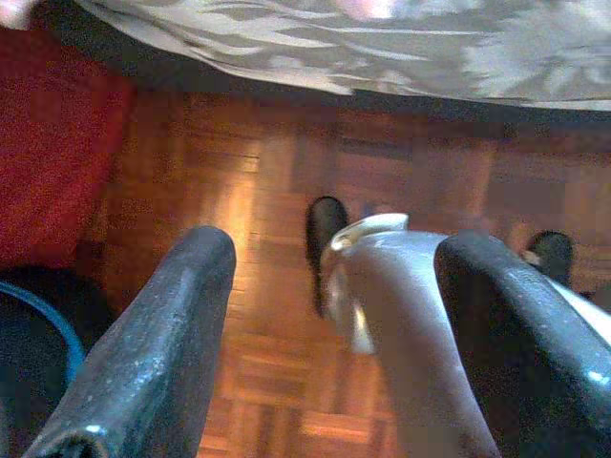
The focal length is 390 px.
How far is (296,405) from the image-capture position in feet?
2.211

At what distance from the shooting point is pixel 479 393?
0.080m

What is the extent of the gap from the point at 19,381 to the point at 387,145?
56.2cm

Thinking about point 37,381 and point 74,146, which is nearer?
point 37,381

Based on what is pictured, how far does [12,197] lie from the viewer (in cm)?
44.9

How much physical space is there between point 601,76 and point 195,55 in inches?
16.04

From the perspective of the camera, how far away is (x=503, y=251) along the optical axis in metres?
0.083

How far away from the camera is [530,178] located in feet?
2.041

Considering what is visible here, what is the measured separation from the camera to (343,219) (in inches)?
24.22

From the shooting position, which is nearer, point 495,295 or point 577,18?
point 495,295

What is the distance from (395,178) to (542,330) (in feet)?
1.918

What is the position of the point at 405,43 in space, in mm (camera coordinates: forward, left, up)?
(323, -85, 158)

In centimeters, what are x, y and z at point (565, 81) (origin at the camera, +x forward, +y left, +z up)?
(36.1, -24.9, 14.1)

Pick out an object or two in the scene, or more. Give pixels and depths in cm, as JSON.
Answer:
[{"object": "wooden floor", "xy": [267, 190], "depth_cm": 63.7}]

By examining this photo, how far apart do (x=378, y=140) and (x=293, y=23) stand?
1.093 ft

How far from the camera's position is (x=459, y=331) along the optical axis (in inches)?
3.55

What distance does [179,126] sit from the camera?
63.0cm

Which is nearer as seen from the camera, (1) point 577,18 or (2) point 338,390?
(1) point 577,18
